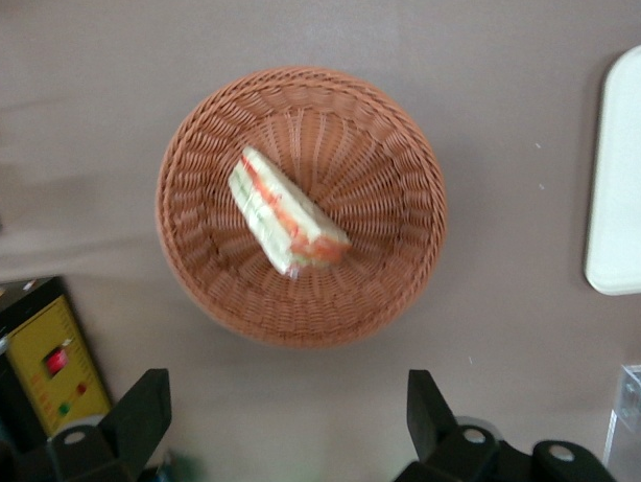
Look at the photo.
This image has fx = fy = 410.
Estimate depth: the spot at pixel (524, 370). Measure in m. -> 0.524 metres
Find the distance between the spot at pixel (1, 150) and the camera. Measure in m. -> 0.451 metres
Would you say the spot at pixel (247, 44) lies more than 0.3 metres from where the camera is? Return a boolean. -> true
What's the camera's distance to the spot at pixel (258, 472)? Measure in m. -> 0.603 metres
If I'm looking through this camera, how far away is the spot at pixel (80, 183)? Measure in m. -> 0.461 metres
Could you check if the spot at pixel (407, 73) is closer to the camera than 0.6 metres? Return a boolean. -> true
